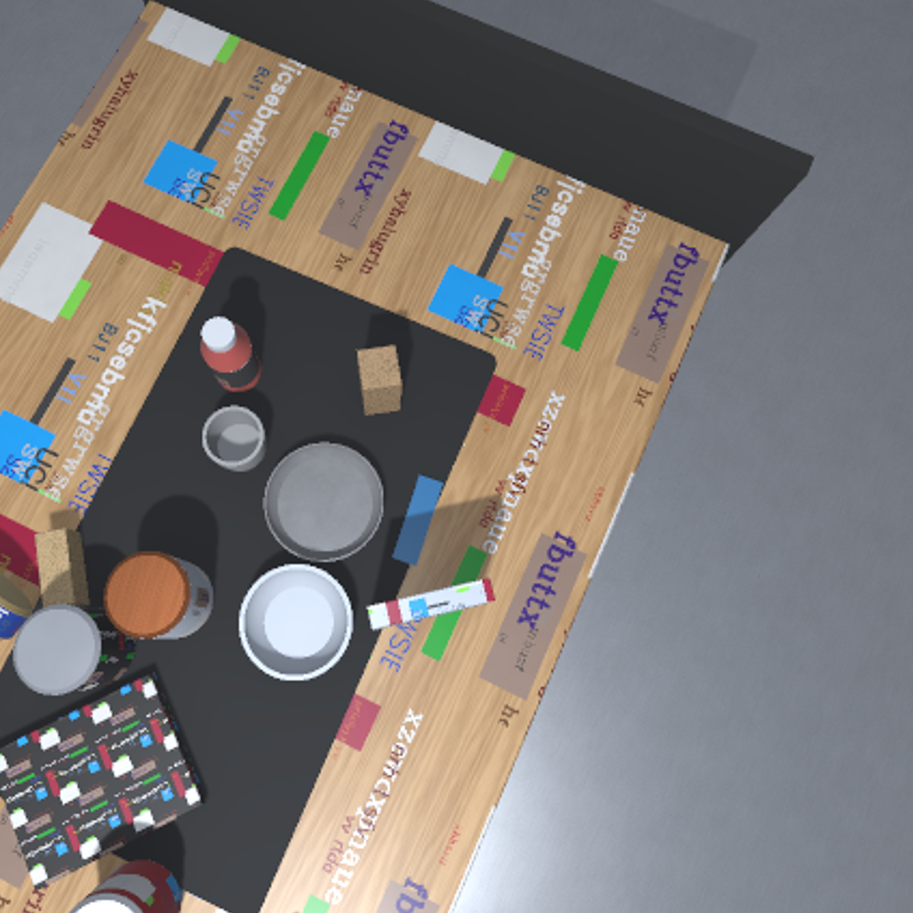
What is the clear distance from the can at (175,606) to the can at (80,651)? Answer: about 1 cm
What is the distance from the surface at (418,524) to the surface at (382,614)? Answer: about 18 cm
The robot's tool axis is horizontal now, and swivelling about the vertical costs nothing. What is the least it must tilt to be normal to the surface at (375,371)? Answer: about 90°
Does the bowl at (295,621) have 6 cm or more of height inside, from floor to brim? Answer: no
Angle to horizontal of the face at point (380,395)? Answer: about 88°
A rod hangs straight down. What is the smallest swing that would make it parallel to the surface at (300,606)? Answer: about 90°
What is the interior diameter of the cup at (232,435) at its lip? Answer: about 5 cm
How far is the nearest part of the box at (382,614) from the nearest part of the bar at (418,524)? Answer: about 3 cm
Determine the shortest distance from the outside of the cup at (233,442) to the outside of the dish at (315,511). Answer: about 2 cm
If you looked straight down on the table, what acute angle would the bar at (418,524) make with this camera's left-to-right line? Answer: about 73°
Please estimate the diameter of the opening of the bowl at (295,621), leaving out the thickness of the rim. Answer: about 10 cm
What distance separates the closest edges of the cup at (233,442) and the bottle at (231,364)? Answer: about 3 cm
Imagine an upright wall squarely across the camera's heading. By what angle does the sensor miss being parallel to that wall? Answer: about 77°
